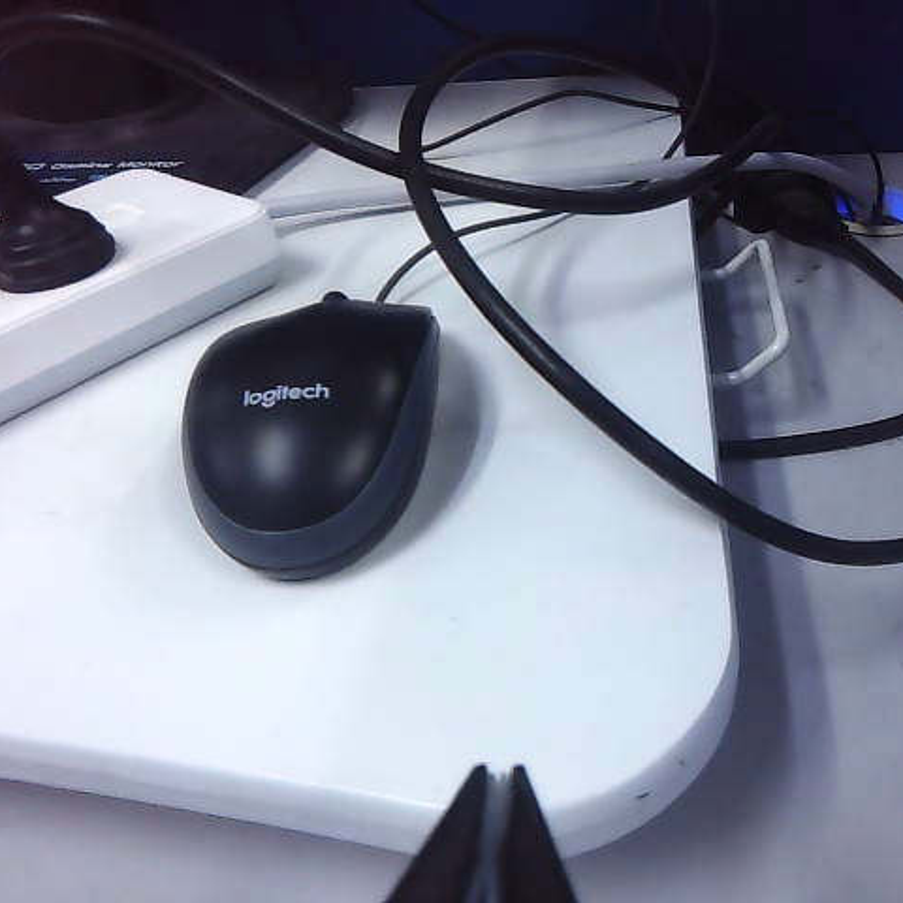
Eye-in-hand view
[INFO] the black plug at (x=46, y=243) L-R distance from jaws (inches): left: 6
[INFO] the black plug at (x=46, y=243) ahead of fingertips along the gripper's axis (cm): 20
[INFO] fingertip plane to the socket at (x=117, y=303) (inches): 8
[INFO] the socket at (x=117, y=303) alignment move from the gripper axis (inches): left: 6; down: 1
